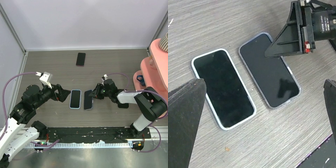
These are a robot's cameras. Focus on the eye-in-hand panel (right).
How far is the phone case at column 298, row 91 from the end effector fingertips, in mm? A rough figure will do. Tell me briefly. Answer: roughly 311 millimetres
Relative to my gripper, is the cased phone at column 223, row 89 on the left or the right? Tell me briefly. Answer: It's left for the cased phone at column 223, row 89.
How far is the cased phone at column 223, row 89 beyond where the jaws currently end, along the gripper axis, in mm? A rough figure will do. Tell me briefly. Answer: 124 millimetres ahead.
